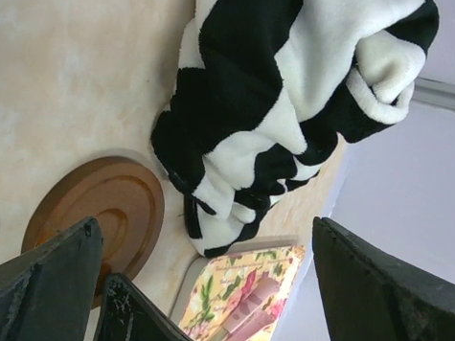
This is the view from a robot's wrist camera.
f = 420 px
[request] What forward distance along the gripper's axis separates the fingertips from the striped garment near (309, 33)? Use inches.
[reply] about 6.1 inches
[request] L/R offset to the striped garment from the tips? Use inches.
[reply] right 2.6 inches
